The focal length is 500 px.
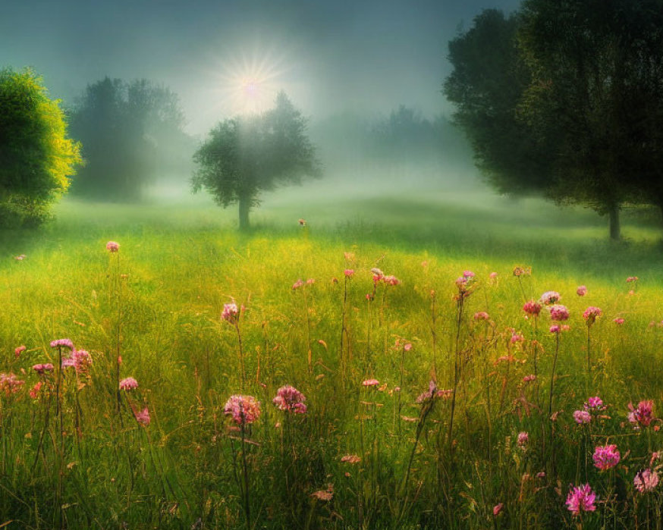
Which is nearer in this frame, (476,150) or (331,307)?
(331,307)

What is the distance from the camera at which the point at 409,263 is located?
10261 mm

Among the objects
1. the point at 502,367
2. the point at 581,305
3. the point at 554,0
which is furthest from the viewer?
the point at 554,0

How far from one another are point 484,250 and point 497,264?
365cm

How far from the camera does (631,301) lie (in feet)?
26.1

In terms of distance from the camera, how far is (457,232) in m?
23.4

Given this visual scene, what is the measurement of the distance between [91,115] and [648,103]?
64969mm

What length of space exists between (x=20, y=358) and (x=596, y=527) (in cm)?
508

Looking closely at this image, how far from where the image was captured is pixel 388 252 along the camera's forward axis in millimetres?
11614

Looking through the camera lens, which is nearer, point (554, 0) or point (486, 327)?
point (486, 327)

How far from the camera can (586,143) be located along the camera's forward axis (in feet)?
55.8

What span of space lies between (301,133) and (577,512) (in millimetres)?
27578

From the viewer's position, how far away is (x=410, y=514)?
7.49 ft

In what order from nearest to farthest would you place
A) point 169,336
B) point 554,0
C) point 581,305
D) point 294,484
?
point 294,484
point 169,336
point 581,305
point 554,0

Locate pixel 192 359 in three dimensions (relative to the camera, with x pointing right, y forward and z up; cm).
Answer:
(-125, 454, -85)

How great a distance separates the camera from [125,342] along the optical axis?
526 centimetres

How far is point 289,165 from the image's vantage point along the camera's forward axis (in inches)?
1076

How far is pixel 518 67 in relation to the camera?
25715mm

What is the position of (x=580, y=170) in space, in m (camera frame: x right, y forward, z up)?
(8.98, 17.55, 3.39)

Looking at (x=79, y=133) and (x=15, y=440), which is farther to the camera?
(x=79, y=133)

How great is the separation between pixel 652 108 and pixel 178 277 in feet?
53.0

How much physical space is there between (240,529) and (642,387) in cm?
368

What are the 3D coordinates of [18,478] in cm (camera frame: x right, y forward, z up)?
(-156, 256, -107)
